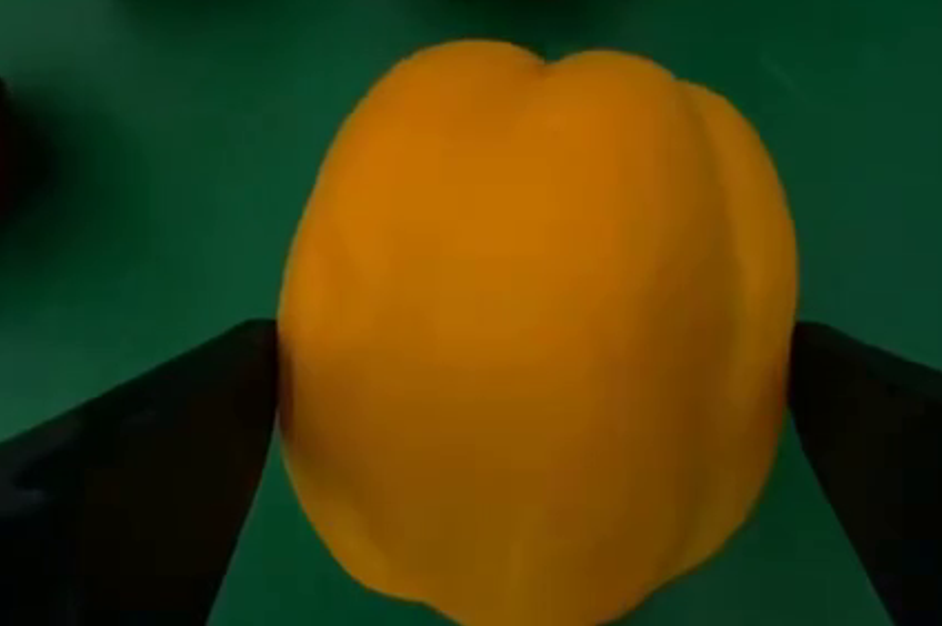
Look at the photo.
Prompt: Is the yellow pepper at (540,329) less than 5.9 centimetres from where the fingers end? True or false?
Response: true

